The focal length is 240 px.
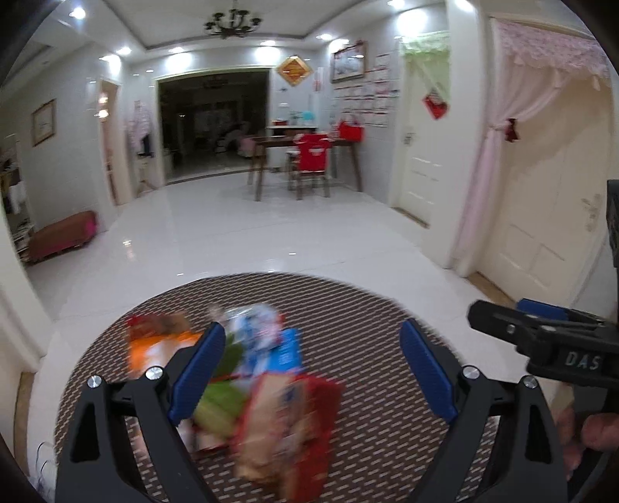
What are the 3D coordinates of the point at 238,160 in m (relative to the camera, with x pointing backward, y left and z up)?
(-4.658, 1.582, 2.102)

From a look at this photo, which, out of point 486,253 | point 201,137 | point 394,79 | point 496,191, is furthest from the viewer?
point 201,137

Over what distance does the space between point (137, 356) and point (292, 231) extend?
193.4 cm

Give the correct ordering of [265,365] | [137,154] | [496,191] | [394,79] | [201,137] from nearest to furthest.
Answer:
[265,365] → [496,191] → [394,79] → [137,154] → [201,137]

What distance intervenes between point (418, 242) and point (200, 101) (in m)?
5.048

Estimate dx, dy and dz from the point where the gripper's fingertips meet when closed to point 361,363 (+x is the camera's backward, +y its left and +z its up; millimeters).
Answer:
(-129, -60, -90)

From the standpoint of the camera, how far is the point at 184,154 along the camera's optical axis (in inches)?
173.04

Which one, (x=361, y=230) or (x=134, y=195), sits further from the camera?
(x=134, y=195)

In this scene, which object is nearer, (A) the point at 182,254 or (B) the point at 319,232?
(A) the point at 182,254

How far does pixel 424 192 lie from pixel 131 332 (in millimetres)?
2654

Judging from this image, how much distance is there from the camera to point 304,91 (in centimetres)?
359.9

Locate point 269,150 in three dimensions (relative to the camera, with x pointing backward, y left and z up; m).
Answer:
(-3.913, 0.761, 1.927)

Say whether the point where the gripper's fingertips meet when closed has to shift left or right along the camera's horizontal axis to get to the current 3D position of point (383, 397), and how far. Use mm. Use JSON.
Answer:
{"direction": "right", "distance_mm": 79}

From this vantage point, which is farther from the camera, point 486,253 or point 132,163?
point 132,163

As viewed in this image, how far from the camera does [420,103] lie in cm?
191.9

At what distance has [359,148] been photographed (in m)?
2.986

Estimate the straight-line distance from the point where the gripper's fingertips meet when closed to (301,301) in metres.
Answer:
0.221

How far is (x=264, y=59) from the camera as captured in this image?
3.040m

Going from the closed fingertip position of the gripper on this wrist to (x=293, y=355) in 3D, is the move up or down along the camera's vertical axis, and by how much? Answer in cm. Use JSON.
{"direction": "down", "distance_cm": 7.6}

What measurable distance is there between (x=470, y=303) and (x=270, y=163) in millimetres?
3827

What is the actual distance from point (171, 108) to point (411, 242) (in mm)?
5062

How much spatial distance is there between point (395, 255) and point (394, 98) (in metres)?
1.812

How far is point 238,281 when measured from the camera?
0.379 metres

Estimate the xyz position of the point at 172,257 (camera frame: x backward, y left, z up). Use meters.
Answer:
(-1.686, 1.121, 0.008)

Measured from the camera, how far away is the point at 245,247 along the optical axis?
1.836m

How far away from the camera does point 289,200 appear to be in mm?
2782

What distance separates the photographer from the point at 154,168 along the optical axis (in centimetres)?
319.7
